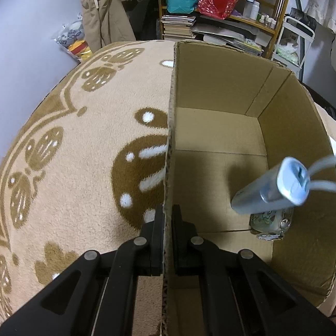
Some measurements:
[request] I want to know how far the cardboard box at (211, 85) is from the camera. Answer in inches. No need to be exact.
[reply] about 7in
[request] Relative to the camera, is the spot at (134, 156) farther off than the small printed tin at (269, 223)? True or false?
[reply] true
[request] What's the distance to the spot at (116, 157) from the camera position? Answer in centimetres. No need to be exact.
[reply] about 20cm
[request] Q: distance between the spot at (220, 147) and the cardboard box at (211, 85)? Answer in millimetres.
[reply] about 81mm
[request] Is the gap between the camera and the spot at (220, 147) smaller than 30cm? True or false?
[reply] true
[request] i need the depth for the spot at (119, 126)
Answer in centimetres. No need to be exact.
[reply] about 22cm
